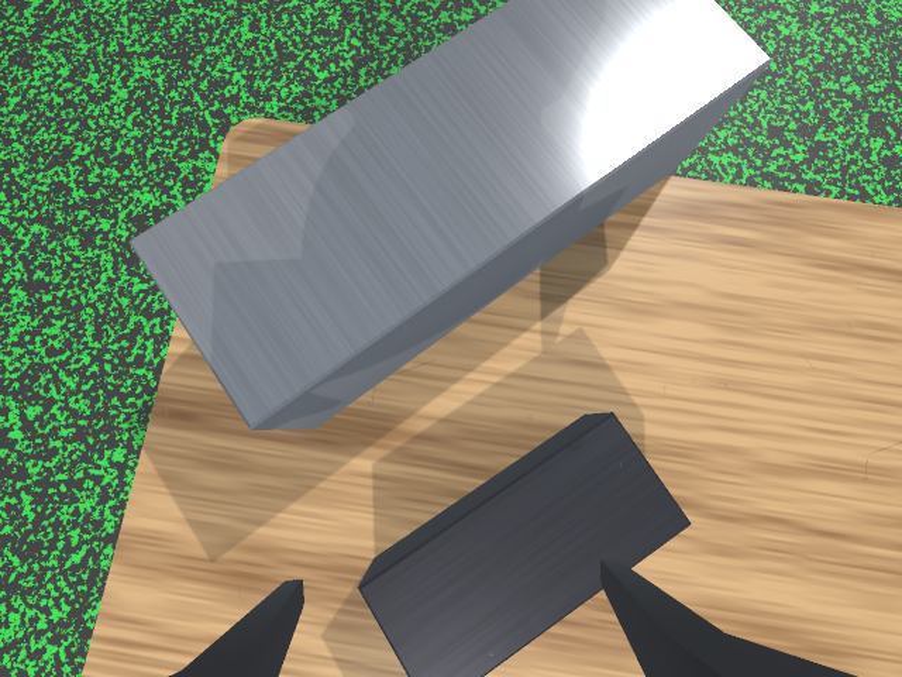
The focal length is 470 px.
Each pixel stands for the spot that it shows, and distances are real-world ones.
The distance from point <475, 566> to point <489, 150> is 0.113 m.
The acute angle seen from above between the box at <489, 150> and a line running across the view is 36°.
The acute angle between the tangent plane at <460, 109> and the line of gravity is 90°.
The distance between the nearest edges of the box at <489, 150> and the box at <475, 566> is 0.048 m.
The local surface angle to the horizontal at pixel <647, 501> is 0°.
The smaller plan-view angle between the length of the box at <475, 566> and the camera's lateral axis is 33°.
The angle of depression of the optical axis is 79°.
